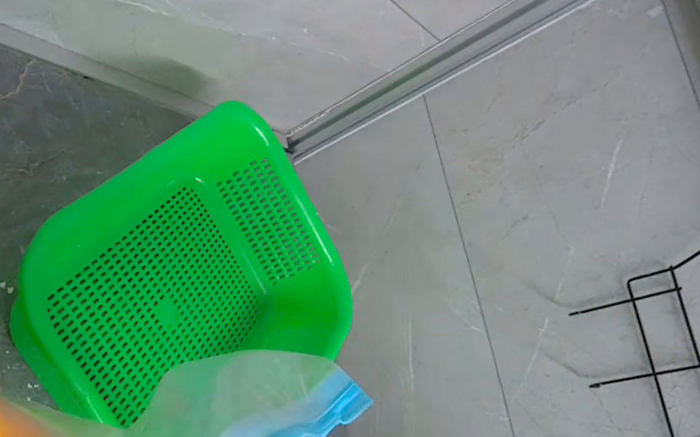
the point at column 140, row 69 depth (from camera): 0.63 m
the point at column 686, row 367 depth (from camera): 0.67 m
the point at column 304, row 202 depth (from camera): 0.64 m
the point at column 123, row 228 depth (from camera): 0.52 m
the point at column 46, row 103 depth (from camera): 0.50 m
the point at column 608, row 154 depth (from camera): 0.74 m
